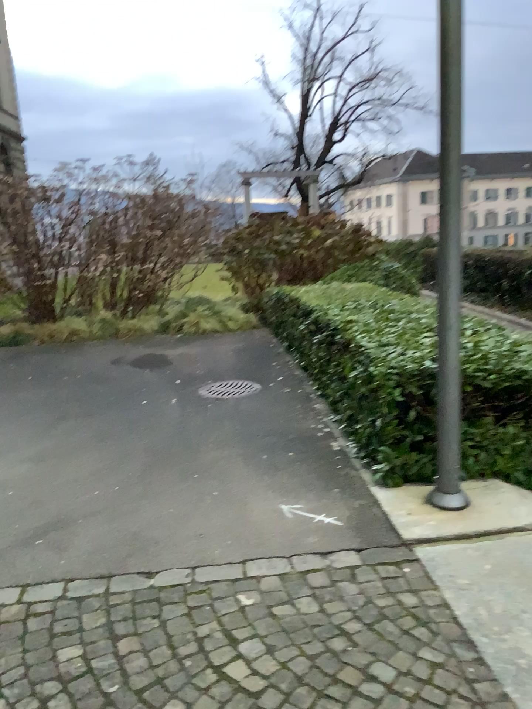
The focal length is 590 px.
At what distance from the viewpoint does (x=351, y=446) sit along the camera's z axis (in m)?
3.95

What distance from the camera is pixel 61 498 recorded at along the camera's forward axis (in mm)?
3416

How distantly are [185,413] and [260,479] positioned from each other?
154cm

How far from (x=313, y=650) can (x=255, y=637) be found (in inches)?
8.9

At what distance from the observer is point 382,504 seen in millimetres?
3156

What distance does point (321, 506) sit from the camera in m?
3.17

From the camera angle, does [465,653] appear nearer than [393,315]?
Yes

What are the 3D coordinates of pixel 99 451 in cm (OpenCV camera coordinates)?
(-116, 74, 414)

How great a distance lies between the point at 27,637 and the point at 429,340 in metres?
2.79

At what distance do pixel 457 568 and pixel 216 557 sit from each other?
1083mm

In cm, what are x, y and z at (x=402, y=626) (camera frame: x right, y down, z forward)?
(52, 106, 224)

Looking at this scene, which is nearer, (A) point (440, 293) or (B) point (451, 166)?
(B) point (451, 166)

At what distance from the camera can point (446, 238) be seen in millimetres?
2807

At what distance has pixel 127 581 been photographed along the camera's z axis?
2574 mm

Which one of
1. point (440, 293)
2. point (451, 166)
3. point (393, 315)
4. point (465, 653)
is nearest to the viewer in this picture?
point (465, 653)

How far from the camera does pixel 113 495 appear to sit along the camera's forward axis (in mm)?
3426

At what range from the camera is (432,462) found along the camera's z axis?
338 cm

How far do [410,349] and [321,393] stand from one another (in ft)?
4.07

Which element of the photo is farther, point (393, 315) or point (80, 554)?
point (393, 315)

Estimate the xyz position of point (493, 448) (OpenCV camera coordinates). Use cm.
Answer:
(130, 58, 336)

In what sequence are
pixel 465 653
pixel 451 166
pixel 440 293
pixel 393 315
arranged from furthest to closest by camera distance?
pixel 393 315 → pixel 440 293 → pixel 451 166 → pixel 465 653

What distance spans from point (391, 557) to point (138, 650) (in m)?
1.18

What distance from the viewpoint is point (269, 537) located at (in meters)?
2.89
